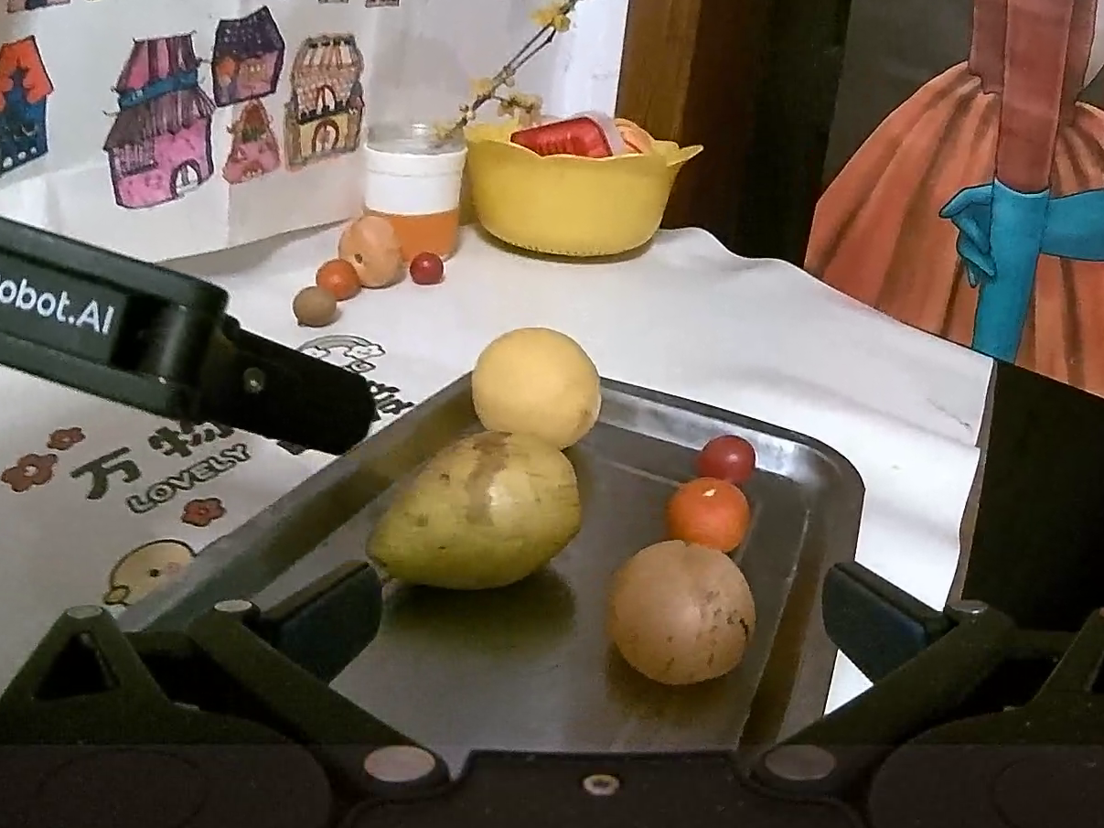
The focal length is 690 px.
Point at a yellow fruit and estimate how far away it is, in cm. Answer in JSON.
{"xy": [535, 380], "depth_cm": 29.3}
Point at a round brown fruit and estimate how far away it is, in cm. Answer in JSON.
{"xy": [682, 611], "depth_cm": 19.6}
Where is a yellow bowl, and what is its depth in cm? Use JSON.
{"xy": [575, 207], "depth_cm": 53.0}
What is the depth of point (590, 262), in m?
0.582
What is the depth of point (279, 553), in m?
0.229
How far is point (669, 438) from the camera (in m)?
0.341
